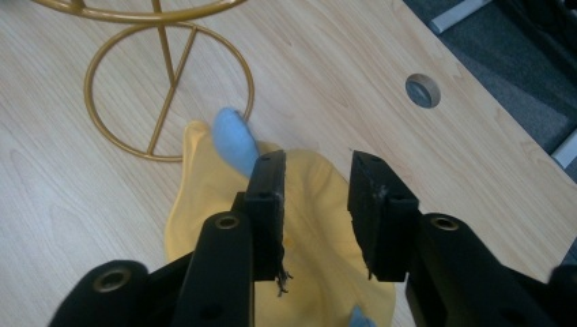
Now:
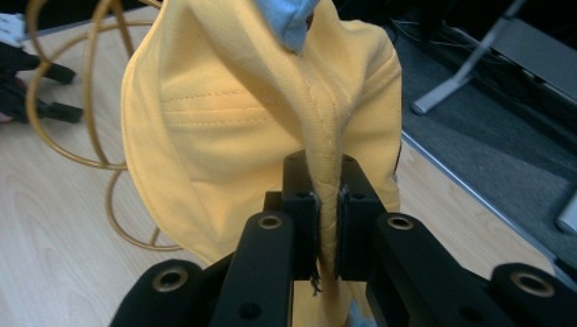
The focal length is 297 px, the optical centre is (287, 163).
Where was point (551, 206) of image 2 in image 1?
[547, 143]
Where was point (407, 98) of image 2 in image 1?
[424, 14]
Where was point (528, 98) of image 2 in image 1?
[553, 26]
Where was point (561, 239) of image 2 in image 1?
hidden
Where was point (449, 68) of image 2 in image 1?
out of view
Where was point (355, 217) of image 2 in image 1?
on the gripper
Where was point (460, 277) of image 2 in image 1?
on the gripper
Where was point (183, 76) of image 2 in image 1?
out of view
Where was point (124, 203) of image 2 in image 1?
[110, 99]
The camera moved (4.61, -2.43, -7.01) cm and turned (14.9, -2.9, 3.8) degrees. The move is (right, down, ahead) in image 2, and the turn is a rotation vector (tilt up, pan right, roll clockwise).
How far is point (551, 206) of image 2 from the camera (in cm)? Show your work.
Match in image 1: (547, 143)
Lens distortion: small
Corrected for the turn = (547, 143) rotated by (-14.9, 2.9, -3.8) degrees = (578, 203)
Disparity in x = 578 − 551 = 27 px
Pixels from centre = 578 − 287 = 291 px
Depth = (focal length × move right − pixels from centre × move ahead) / disparity = (297 × 4.61 − 291 × (-7.01)) / 27 = (1369.17 − (-2039.91)) / 27 = 3409.08 / 27 = 126.3 cm
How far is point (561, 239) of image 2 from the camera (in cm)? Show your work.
Match in image 1: hidden, so can't triangulate
Depth by eye ≈ 118.1 cm
